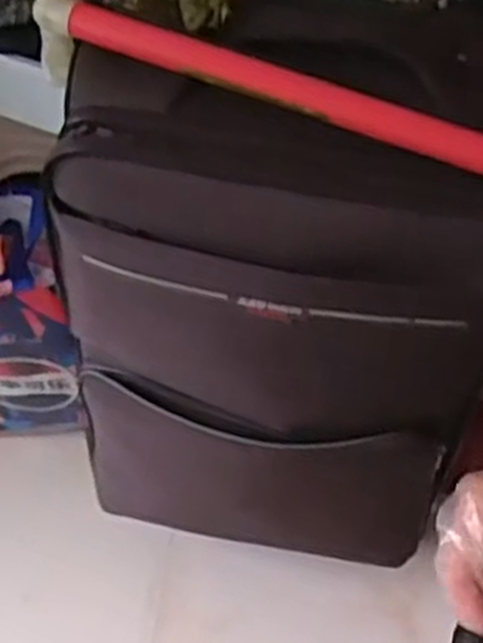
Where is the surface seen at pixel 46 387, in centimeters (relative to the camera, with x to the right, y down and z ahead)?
(-25.5, 8.5, 122.1)

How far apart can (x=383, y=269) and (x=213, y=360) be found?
194mm

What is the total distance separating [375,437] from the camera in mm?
929

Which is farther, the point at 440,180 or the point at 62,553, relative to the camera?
the point at 62,553

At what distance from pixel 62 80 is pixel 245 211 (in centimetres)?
22.4

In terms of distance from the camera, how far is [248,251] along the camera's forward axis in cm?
79.4

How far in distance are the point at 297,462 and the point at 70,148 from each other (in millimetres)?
390

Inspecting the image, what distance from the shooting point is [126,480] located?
1126mm

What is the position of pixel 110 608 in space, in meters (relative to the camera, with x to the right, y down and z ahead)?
(-0.174, 0.381, 1.253)

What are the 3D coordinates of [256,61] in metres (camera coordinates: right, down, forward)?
(0.013, -0.227, 0.781)

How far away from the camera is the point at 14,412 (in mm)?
1286

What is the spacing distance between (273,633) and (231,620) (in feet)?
0.20

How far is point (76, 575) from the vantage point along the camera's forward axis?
127.4cm

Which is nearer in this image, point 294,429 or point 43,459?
point 294,429

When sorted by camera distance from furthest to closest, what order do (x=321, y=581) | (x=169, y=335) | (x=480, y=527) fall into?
1. (x=321, y=581)
2. (x=169, y=335)
3. (x=480, y=527)

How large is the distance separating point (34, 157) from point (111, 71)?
0.43 meters

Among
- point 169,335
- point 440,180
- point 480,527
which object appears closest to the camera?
point 480,527

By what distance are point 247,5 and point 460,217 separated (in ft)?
0.95

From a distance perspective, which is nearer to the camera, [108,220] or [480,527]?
[480,527]

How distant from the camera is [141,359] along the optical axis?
0.92 meters

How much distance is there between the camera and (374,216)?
0.78 meters

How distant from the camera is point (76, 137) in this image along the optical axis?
795 mm

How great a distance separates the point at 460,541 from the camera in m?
0.40
